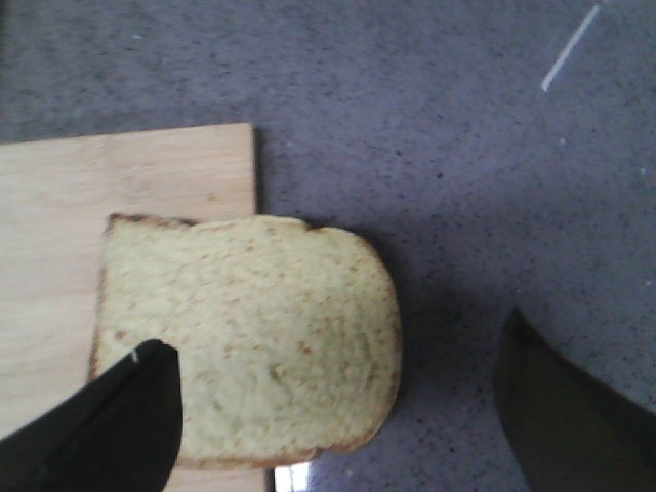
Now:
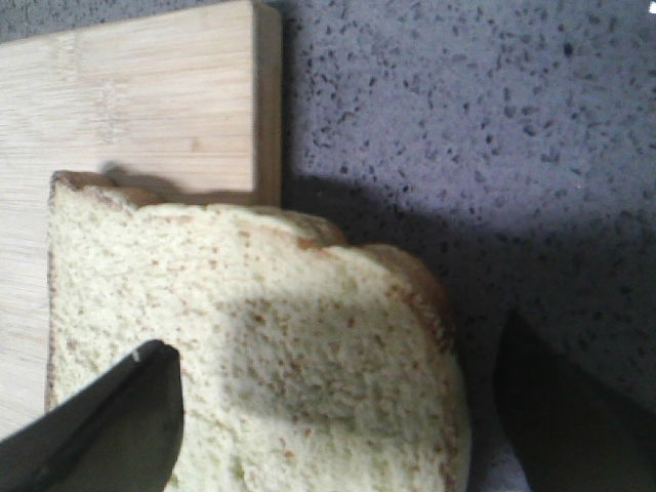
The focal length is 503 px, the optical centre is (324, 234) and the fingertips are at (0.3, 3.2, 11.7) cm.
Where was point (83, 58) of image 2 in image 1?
[114, 151]
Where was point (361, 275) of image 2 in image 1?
[340, 238]
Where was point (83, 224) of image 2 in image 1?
[140, 243]
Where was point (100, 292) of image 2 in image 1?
[153, 287]
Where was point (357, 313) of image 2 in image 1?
[341, 257]
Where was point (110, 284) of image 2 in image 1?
[163, 279]
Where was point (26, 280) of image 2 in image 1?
[25, 321]
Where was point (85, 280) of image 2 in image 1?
[138, 281]
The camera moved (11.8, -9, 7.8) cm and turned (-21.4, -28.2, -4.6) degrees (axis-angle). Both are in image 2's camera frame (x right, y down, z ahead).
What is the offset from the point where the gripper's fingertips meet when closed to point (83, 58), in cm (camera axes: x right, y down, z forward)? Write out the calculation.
Same point in image 1: (114, 151)
Lens distortion: small
Corrected for the turn = (114, 151) rotated by (21.4, 28.2, 4.6) degrees = (381, -61)
Shift in x = 381 - 83 = 298 px
Pixels from centre = 381 - 324 = 57 px
Depth = (focal length · move right - pixels from centre · move ahead) / shift = (503 · 11.8 - 57 · 7.8) / 298 = (5935.4 - 444.6) / 298 = 5490.8 / 298 = 18.4 cm
Right of the camera = (x - centre x) · depth / focal length = (83 - 324) · 18.4 / 503 = -8.8 cm
Down from the camera = (y - centre y) · depth / focal length = (58 - 234) · 18.4 / 503 = -6.4 cm
Offset = (right, down, depth) - fingertips = (-8.8, -6.4, 18.4) - (0.3, 3.2, 11.7) = (-9.1, -9.6, 6.7) cm
Is that point where the fingertips would close? no
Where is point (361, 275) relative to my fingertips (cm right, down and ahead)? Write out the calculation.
Same point in image 1: (340, 238)
Lens distortion: small
Corrected for the turn = (340, 238) rotated by (21.4, 28.2, 4.6) degrees = (639, 35)
Shift in x = 639 - 361 = 278 px
Pixels from centre = 639 - 324 = 315 px
Depth = (focal length · move right - pixels from centre · move ahead) / shift = (503 · 11.8 - 315 · 7.8) / 278 = (5935.4 - 2457) / 278 = 3478.4 / 278 = 12.5 cm
Right of the camera = (x - centre x) · depth / focal length = (361 - 324) · 12.5 / 503 = 0.9 cm
Down from the camera = (y - centre y) · depth / focal length = (275 - 234) · 12.5 / 503 = 1.0 cm
Offset = (right, down, depth) - fingertips = (0.9, 1.0, 12.5) - (0.3, 3.2, 11.7) = (0.6, -2.2, 0.8) cm
Is that point where the fingertips would close? no
